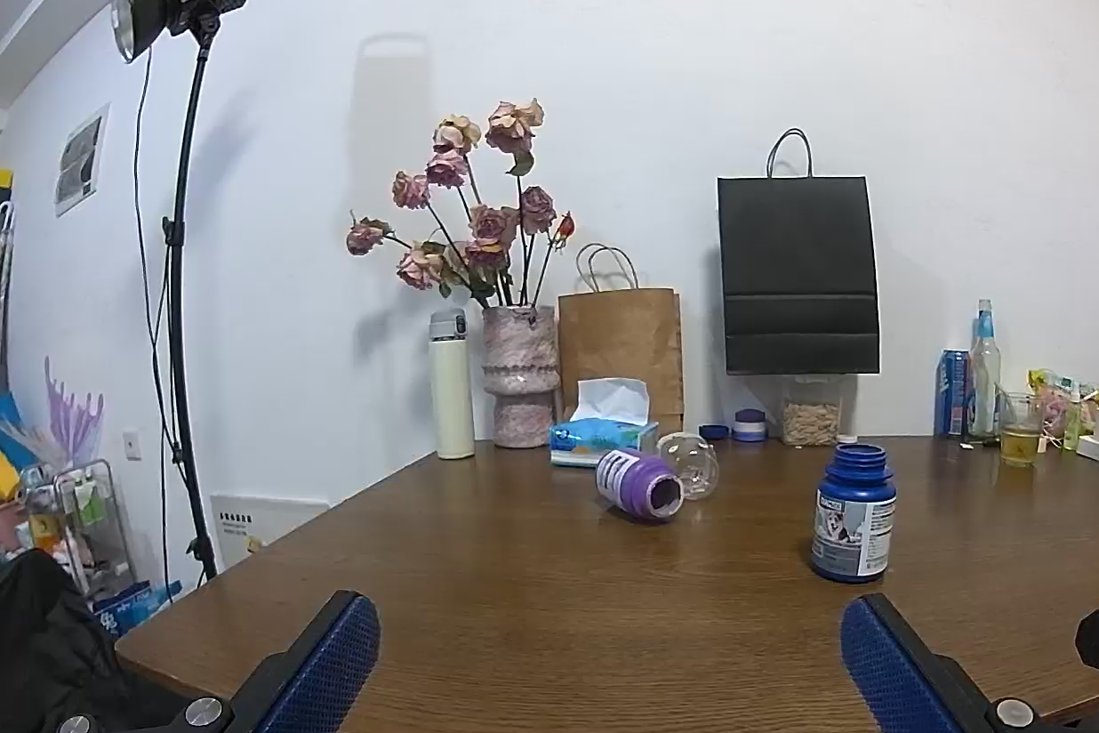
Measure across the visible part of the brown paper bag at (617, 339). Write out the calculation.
Physical span ~ 20.6 cm
Opposite edges: (558, 339), (680, 339)
Span in pixels = 680 - 558 = 122 px
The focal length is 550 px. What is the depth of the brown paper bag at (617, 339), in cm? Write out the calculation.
Depth = focal length * physical span / span in pixels = 550 * 20.6 / 122 = 92.9 cm
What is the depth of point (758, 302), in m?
0.805
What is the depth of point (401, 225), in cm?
95.1
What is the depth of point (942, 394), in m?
0.881
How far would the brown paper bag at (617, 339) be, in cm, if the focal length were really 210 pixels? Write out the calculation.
Depth = focal length * physical span / span in pixels = 210 * 20.6 / 122 = 35.5 cm
